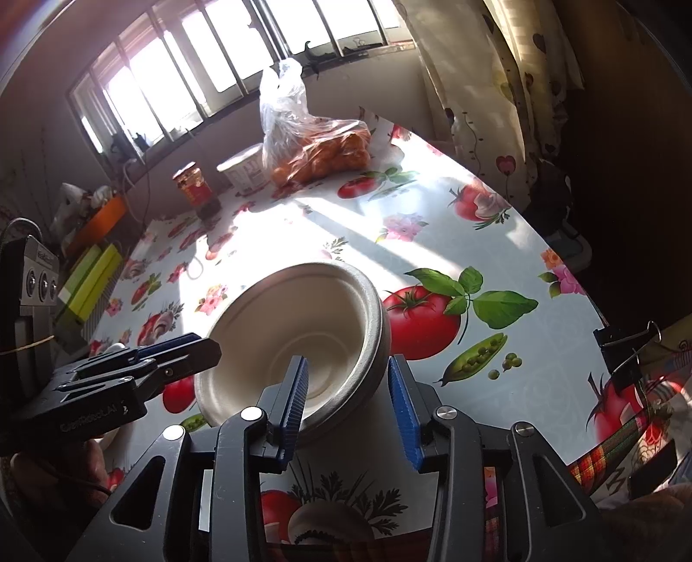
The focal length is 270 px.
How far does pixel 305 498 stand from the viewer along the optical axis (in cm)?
13.3

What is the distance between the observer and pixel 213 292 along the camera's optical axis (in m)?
0.324

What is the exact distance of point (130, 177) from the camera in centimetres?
61.6

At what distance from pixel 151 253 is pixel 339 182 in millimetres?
557

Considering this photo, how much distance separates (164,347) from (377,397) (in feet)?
0.492

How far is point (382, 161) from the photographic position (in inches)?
16.21

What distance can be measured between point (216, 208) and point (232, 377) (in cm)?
51.3

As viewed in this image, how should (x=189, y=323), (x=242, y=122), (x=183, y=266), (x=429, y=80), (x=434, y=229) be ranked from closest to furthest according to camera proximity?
(x=434, y=229)
(x=189, y=323)
(x=183, y=266)
(x=429, y=80)
(x=242, y=122)

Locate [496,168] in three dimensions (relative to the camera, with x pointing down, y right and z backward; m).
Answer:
(-0.246, 0.295, -0.418)

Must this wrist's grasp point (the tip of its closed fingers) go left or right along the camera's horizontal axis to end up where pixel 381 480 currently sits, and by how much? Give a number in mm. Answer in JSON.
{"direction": "right", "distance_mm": 20}

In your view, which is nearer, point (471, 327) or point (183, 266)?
point (471, 327)

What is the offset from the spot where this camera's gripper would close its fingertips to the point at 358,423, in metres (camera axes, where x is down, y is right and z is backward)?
(0.048, 0.007, -0.030)

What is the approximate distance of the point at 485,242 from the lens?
22.1 centimetres

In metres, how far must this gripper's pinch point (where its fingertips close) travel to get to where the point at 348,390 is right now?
0.019

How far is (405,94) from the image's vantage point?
572 millimetres

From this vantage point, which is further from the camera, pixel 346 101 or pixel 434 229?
pixel 346 101

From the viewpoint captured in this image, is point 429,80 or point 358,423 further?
point 429,80

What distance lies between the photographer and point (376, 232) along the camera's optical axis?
28.4 cm

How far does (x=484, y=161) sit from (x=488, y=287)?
382 millimetres

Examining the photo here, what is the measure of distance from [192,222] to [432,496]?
0.721 metres

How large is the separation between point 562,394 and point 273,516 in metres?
0.204

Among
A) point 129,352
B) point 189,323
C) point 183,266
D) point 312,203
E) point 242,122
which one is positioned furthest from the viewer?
point 242,122

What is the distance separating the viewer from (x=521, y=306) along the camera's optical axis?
0.169 meters

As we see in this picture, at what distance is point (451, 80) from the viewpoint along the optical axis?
35.8 centimetres

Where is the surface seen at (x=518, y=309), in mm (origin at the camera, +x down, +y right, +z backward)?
(11, 129, -168)

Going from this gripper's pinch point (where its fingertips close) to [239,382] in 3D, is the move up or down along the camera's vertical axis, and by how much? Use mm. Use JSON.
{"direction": "down", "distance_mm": 26}

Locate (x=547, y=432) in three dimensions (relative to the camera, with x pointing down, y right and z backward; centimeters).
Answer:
(8.3, 12.0, -10.8)
